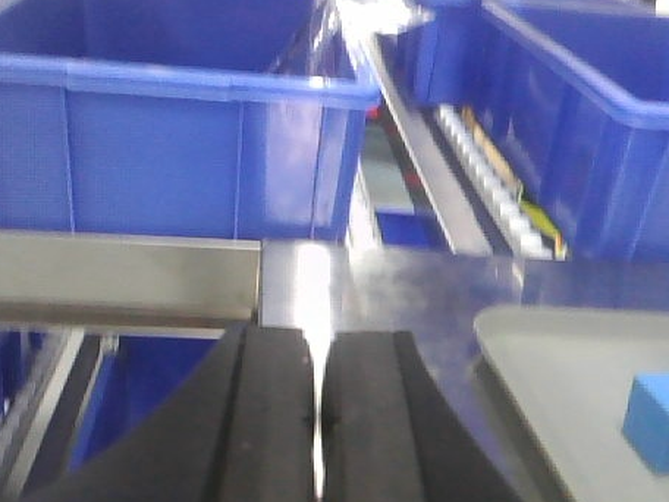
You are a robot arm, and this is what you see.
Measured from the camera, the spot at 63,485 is 7 cm away.
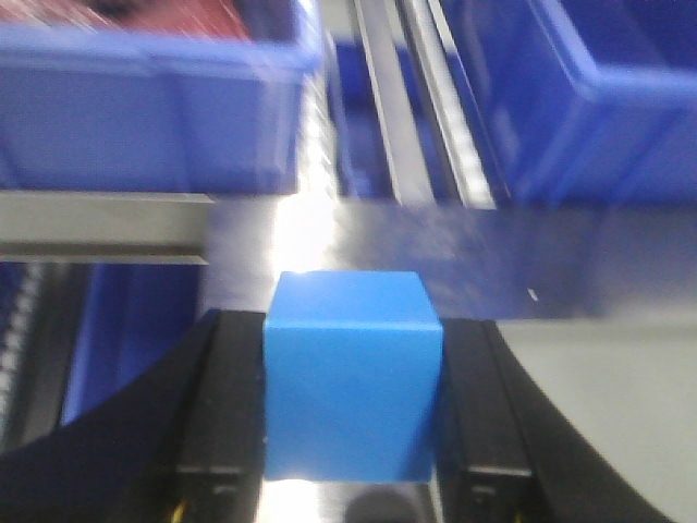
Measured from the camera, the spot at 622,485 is 7 cm away.
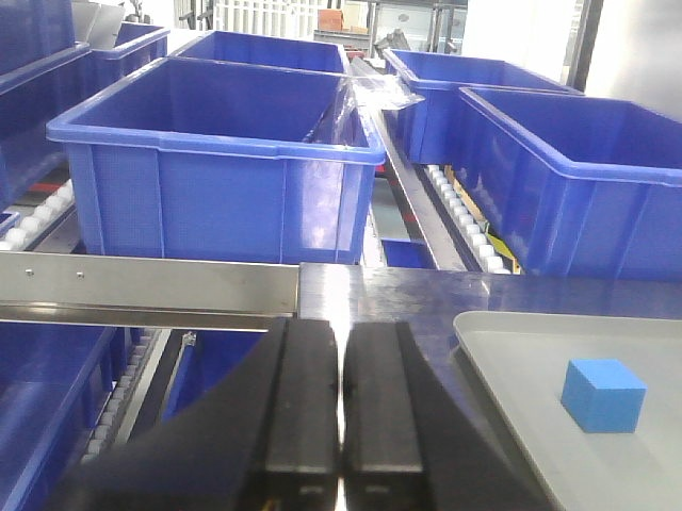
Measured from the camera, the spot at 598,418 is 34 cm away.
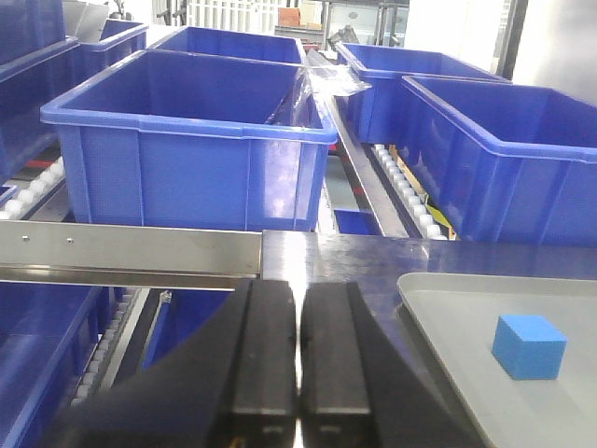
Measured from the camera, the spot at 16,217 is 65 cm away.
